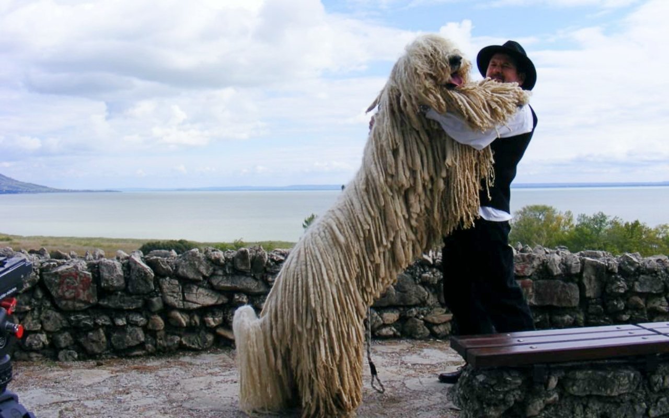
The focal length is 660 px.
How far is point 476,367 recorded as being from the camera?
10.8 feet

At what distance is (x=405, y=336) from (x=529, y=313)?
206 cm

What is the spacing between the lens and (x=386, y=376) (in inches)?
194

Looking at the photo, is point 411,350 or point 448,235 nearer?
point 448,235

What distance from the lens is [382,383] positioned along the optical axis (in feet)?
15.6

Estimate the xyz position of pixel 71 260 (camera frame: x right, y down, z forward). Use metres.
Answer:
(-2.27, 0.45, 5.65)

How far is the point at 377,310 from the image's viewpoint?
6.05 m

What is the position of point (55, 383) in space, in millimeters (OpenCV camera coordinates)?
(-2020, 1267, 4754)

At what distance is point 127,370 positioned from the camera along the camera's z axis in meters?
5.11

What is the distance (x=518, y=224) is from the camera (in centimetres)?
1080

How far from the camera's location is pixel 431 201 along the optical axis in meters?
3.76

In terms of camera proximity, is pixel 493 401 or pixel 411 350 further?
pixel 411 350

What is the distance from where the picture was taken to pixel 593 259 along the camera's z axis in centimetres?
611

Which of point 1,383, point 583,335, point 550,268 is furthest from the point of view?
point 550,268

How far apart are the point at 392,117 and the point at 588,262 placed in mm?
3269

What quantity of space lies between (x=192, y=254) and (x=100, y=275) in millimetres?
766

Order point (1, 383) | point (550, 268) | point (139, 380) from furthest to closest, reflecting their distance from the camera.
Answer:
1. point (550, 268)
2. point (139, 380)
3. point (1, 383)

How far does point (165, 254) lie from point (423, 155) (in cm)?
316

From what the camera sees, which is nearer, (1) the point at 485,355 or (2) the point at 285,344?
(1) the point at 485,355

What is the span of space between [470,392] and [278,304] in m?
1.18

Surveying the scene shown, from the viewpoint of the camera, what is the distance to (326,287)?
12.1ft

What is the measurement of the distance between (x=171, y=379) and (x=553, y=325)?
3.49 m

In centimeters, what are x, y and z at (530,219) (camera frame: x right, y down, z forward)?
(324, 17, 1086)
